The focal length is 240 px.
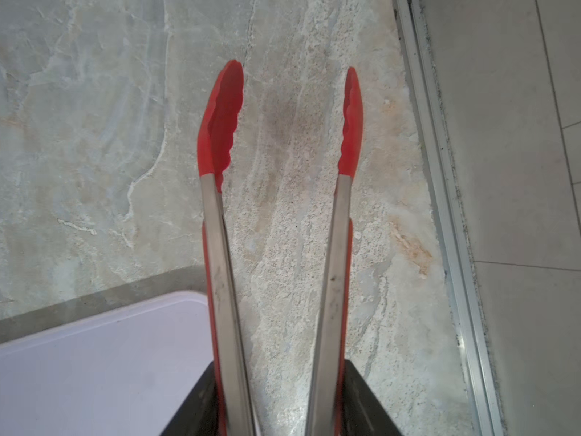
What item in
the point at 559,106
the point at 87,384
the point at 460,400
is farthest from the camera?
the point at 460,400

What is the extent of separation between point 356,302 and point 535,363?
18.1 cm

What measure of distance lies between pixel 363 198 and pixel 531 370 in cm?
22.1

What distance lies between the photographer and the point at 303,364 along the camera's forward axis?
188 mm

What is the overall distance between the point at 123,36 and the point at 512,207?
34.1cm

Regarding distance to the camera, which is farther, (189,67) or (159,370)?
(189,67)

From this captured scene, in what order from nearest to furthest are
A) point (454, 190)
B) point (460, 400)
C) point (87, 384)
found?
point (87, 384) → point (460, 400) → point (454, 190)

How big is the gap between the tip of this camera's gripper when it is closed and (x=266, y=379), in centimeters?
11.1

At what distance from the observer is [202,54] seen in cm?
19.4

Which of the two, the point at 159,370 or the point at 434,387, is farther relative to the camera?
the point at 434,387

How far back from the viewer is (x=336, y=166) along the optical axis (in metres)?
0.204

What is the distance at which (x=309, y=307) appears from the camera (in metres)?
0.192

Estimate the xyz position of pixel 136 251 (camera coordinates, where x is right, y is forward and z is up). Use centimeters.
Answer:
(-11.5, 17.5, -2.3)

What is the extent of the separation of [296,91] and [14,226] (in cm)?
22.6

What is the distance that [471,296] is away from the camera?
26.4 centimetres

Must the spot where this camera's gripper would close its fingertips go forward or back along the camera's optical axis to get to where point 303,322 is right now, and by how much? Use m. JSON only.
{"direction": "forward", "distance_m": 0.100}

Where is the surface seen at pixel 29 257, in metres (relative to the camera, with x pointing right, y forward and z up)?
(-0.186, 0.163, -0.026)

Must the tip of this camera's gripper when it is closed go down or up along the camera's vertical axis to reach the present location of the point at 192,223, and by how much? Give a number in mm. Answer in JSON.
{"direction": "up", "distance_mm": 52}

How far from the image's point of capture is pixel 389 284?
20.4 centimetres

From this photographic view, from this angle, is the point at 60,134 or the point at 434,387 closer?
the point at 60,134

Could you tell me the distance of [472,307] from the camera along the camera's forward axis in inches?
10.25

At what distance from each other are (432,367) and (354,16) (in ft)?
0.923

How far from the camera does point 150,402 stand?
0.165m

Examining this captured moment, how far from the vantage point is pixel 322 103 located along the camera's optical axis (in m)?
0.206

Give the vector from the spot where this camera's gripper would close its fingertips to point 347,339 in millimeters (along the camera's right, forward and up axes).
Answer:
(51, 105, -36)

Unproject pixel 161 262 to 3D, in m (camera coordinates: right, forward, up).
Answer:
(-0.097, 0.177, -0.032)

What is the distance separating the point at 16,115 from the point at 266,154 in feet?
0.584
